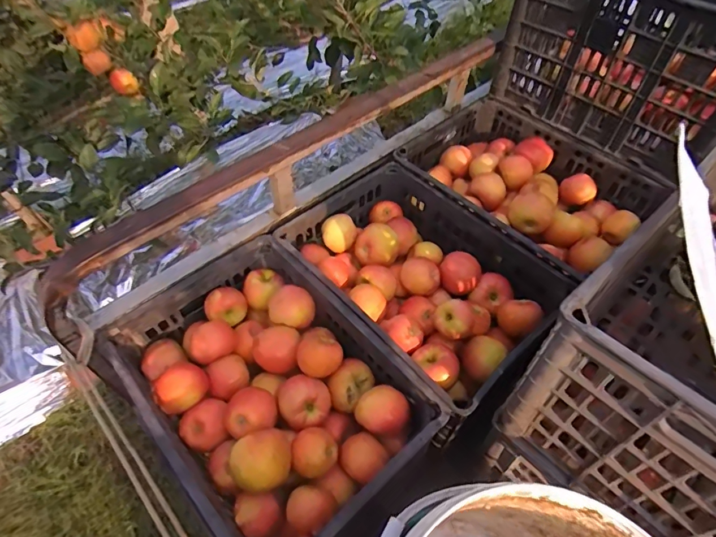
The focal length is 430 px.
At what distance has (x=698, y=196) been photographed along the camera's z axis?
1.783ft

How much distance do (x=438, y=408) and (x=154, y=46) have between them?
1.77 m

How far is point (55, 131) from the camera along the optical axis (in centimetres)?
146.6

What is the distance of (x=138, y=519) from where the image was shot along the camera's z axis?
1.26 meters

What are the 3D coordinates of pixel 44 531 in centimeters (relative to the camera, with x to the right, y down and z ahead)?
(-89.3, 75.0, 123.2)

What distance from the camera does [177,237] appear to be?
5.903ft

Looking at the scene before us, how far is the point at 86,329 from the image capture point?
70.6 cm

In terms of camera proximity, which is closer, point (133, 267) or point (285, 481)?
point (285, 481)

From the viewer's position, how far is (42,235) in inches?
73.63

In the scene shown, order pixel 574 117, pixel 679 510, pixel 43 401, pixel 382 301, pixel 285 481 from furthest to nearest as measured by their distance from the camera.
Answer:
pixel 43 401, pixel 574 117, pixel 382 301, pixel 285 481, pixel 679 510

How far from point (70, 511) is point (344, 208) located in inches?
47.42

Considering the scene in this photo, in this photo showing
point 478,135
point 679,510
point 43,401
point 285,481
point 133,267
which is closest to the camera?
point 679,510

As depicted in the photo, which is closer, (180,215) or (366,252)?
(180,215)

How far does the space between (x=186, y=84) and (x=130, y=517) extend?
1.30 meters

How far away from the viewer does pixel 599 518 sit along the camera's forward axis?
0.35 metres

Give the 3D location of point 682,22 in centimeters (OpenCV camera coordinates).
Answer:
(56.9, -43.1, 75.8)

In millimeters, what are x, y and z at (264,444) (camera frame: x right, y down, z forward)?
(-131, 248, 609)

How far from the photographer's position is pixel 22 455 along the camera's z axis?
1396 millimetres

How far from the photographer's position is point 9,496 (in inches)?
51.02

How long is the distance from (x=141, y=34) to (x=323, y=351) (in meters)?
1.59

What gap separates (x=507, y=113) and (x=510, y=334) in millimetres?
606

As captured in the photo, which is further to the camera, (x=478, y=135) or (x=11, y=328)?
(x=11, y=328)

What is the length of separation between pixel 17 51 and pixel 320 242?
1403mm
